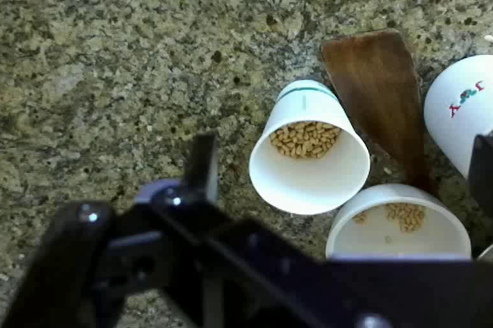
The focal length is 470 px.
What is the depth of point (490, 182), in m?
0.15
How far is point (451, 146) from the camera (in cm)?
38.4
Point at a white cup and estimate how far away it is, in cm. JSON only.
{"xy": [370, 236], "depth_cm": 49.7}
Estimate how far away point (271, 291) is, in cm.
8.0
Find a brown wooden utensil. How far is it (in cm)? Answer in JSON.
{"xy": [367, 58], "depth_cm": 42.3}
